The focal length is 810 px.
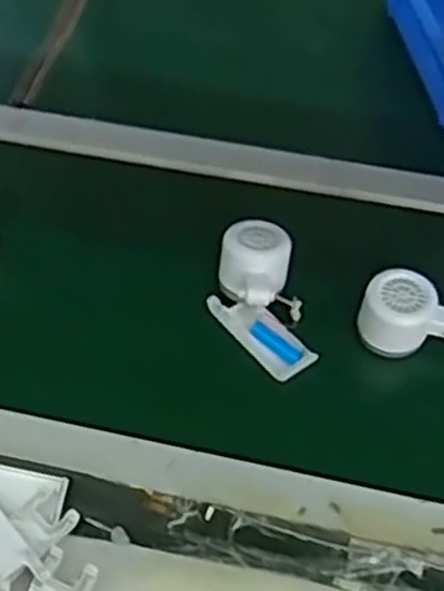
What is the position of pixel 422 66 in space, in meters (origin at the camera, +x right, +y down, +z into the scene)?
(0.203, -0.230, 0.875)

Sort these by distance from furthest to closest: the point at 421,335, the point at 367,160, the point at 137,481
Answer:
the point at 367,160 → the point at 421,335 → the point at 137,481

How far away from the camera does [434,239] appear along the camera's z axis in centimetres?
77.3

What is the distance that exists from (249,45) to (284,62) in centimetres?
4.8

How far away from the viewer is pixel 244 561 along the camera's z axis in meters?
0.581

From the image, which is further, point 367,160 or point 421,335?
point 367,160

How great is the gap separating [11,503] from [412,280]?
368mm

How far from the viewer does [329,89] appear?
90.9cm

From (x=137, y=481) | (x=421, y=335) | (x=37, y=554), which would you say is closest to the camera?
(x=37, y=554)

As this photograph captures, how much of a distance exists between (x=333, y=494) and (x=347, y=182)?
1.084 ft

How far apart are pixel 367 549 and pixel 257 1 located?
665 mm

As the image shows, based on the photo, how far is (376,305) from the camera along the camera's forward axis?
679 mm

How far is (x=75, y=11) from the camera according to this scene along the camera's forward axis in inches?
38.83

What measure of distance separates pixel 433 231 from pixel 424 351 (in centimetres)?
13.0

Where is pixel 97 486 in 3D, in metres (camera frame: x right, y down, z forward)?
(-0.095, 0.145, 0.605)

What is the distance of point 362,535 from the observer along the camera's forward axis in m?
0.597

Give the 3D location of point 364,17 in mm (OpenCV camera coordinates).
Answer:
(159, -310, 973)

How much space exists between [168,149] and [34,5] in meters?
0.381

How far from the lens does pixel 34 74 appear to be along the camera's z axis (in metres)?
0.917

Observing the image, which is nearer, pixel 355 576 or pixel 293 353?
pixel 355 576

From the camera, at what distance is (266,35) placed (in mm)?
959

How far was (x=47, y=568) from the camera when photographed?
55.0 cm
